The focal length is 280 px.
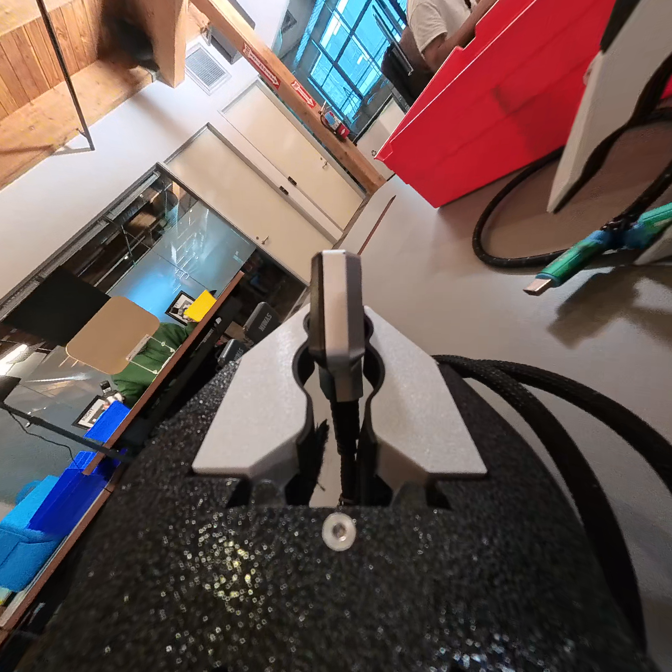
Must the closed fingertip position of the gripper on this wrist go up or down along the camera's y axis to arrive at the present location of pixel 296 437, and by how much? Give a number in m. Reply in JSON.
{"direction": "down", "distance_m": 0.041}

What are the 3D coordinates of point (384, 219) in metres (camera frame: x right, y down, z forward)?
(0.093, -0.224, 0.543)

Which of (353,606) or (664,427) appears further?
(664,427)

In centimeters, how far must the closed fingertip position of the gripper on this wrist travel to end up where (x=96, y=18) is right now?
488.5

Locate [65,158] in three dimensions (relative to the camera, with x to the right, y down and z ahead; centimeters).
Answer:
(-291.4, -191.0, 303.8)

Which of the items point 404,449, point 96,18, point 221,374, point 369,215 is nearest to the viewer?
point 404,449

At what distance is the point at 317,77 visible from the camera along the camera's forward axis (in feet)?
15.627

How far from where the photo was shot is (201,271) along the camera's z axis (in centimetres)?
367.5

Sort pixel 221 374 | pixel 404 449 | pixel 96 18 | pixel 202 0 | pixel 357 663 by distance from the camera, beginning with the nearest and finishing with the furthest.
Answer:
pixel 357 663
pixel 404 449
pixel 221 374
pixel 202 0
pixel 96 18

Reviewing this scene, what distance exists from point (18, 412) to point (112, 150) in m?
3.531

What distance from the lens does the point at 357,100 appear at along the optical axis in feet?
15.349

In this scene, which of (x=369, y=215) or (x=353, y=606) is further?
(x=369, y=215)

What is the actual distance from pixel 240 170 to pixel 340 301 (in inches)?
190.07

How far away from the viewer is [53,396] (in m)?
2.859

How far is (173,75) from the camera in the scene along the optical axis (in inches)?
137.00

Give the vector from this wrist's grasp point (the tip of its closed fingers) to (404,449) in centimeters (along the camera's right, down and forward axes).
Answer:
(1.6, 4.3, -8.5)

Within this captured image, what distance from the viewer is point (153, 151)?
3.481 meters

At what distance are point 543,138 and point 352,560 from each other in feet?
1.077

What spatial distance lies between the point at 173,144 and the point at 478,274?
467.7 cm

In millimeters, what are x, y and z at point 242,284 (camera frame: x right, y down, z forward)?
(-1315, -722, 3945)

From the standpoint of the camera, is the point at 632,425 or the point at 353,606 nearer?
the point at 353,606

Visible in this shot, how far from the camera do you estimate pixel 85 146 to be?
313.4cm

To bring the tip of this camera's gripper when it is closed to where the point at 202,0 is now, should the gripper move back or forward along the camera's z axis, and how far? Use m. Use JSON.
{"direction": "forward", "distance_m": 2.518}

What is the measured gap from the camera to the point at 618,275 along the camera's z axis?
14.2 cm

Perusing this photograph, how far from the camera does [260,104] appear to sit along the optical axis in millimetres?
4285

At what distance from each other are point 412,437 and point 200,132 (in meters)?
5.021

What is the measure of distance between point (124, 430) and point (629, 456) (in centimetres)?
167.3
